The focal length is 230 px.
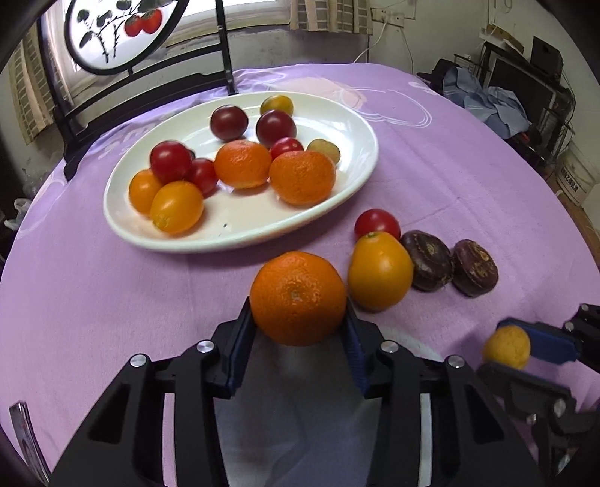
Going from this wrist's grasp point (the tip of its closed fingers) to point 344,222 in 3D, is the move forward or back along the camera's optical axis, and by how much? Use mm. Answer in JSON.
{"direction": "forward", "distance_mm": 33}

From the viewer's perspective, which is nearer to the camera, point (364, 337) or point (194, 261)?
point (364, 337)

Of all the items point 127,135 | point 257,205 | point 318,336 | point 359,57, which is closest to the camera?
point 318,336

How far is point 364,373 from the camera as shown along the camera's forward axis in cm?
6.8

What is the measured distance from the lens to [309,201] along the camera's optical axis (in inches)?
5.77

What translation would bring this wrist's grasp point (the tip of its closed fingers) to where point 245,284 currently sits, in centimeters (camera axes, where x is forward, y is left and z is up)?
(0.6, 3.1, 1.2)

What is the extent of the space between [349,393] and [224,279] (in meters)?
0.100

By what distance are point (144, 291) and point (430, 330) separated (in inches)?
7.40

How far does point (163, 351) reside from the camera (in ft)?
0.367

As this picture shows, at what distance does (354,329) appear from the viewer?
3.54 inches

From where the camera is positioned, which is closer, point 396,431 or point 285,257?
point 396,431

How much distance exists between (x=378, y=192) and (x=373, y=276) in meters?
0.102

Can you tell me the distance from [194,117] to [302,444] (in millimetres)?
336

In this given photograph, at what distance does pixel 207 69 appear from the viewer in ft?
2.301

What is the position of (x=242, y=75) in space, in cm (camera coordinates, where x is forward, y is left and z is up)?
(38.5, 11.6, 36.7)

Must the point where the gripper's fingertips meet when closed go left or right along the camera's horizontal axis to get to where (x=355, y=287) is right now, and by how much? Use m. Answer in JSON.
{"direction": "right", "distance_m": 0.030}

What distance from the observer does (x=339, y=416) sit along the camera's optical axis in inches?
3.65

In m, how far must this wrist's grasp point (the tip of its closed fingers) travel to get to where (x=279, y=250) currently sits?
0.040

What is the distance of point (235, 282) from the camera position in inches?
5.43

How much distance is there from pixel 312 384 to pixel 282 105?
257 millimetres

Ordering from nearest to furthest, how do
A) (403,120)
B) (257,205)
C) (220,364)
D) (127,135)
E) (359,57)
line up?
(220,364), (257,205), (403,120), (127,135), (359,57)

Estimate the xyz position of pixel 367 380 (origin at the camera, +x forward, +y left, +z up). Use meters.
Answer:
(0.065, -0.023, -0.044)

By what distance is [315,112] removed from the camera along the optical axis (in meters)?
0.237

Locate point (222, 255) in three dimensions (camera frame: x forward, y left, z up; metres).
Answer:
(0.149, 0.050, -0.006)

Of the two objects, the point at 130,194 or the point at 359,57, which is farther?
the point at 359,57

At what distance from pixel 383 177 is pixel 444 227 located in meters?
0.071

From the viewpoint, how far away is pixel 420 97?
311 mm
